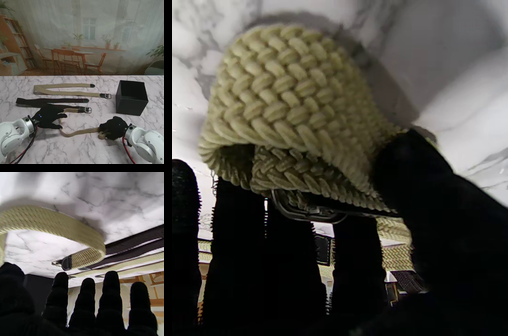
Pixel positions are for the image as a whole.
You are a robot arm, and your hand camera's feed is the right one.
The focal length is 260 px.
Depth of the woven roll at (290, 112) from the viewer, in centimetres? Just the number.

6.6

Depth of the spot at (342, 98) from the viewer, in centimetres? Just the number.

7.3

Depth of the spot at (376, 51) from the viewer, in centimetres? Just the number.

8.3

